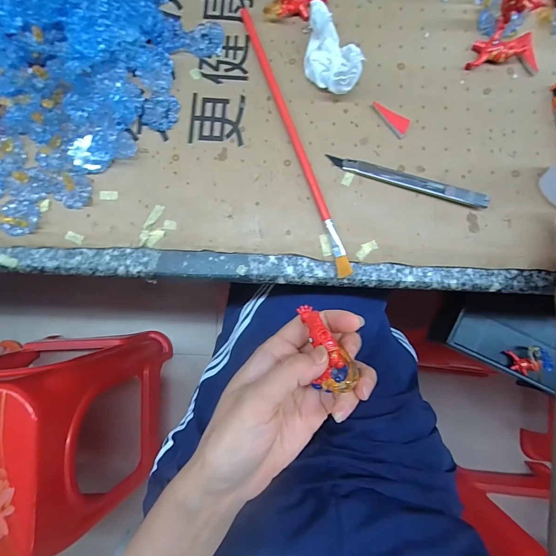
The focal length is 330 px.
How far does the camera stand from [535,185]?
289 millimetres

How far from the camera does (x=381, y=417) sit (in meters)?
0.373

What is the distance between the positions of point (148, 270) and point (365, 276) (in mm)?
189

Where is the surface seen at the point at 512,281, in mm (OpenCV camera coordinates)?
(204, 3, 290)

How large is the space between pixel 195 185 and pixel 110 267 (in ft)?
0.334

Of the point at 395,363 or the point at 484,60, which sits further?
the point at 395,363

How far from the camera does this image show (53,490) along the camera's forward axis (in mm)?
541

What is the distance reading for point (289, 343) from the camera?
0.722ft

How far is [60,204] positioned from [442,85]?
35.7 cm

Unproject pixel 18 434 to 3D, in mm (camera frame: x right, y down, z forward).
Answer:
(-396, 239, 501)

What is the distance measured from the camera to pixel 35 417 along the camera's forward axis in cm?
50.7

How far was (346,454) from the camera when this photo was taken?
1.178 feet

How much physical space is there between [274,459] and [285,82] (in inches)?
12.13

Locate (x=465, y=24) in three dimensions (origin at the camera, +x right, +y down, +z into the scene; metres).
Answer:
(0.176, -0.239, 0.313)

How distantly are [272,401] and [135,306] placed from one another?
99.6 centimetres

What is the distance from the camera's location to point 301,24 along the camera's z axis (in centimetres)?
31.0

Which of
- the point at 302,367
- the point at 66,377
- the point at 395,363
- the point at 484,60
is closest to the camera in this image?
the point at 302,367

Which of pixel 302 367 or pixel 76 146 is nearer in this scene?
pixel 302 367

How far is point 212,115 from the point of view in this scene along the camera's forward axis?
0.977 feet

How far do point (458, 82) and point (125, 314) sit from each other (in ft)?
3.457

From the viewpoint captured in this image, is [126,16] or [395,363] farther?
[395,363]

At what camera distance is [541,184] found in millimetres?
286

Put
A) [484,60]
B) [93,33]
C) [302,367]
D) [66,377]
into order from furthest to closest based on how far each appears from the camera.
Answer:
[66,377] > [484,60] > [93,33] > [302,367]
